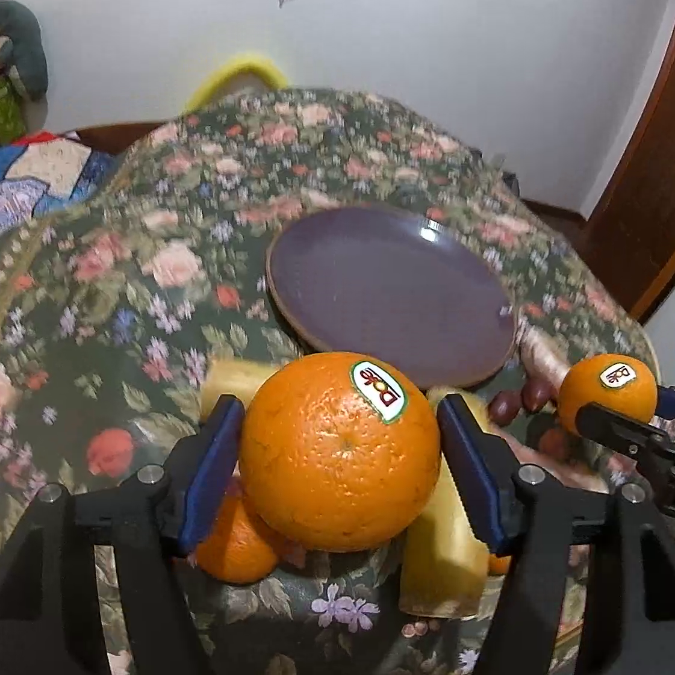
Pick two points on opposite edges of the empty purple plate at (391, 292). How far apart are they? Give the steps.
True size: about 19.6 cm
Edge pixels: (269, 246), (518, 338)
Size in the image = sqrt((518 - 269)^2 + (338 - 246)^2) = 265 px
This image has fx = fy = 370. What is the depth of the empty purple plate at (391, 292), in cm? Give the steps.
Depth = focal length * true size / size in the image = 370 * 19.6 / 265 = 27.4 cm
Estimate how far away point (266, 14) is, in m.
1.03
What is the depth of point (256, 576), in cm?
11.0
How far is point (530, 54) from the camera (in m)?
1.26
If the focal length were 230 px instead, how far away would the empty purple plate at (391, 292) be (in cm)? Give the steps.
Depth = focal length * true size / size in the image = 230 * 19.6 / 265 = 17.0 cm
